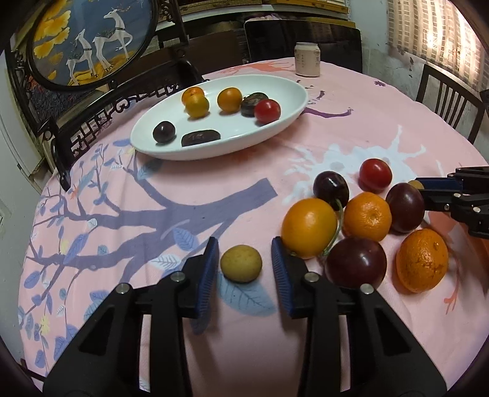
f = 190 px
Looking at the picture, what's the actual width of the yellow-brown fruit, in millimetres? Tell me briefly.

26 mm, roughly.

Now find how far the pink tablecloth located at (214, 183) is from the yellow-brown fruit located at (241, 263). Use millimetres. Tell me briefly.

Close to 92 mm.

